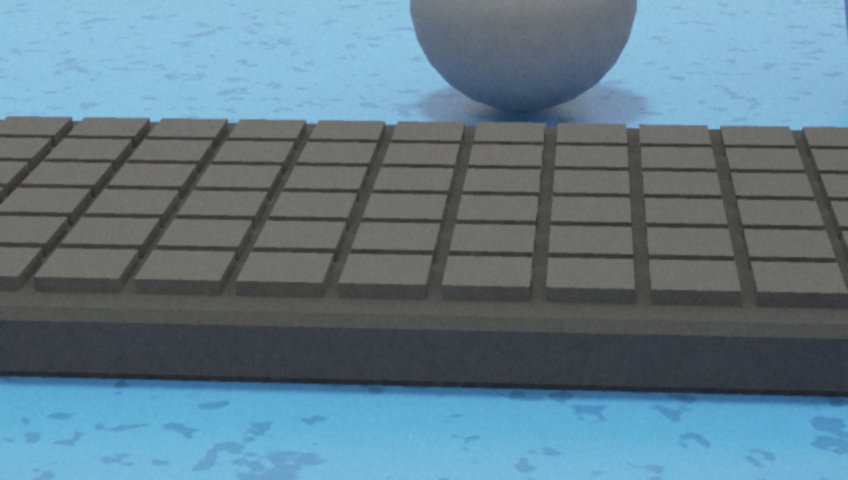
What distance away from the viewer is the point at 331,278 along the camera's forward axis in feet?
1.183

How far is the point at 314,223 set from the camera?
1.254ft

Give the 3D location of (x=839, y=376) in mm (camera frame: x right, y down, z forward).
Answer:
(73, 24, 337)

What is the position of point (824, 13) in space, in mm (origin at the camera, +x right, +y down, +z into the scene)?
(134, -76, 640)

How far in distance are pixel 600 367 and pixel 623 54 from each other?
10.29 inches

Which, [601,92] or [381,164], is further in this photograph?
[601,92]

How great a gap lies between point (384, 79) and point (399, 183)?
158 millimetres

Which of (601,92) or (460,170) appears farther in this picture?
(601,92)

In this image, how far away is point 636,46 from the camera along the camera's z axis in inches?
23.52

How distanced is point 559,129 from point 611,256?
8.7 cm

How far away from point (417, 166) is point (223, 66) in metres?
0.172

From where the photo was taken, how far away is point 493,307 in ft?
1.133

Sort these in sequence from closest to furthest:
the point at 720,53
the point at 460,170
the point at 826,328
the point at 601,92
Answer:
the point at 826,328, the point at 460,170, the point at 601,92, the point at 720,53

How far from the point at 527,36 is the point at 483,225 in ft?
0.404

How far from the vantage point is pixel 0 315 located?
34.8cm

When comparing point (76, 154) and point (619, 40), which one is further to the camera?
point (619, 40)

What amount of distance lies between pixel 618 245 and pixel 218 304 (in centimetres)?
7.8

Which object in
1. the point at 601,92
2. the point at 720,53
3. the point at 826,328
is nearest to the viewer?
the point at 826,328

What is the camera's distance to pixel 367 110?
0.528 metres

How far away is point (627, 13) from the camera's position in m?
0.505

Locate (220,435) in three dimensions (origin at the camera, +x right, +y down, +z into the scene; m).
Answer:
(-0.035, 0.034, 0.328)

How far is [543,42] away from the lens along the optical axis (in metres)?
0.493

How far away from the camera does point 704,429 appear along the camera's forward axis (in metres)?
0.328
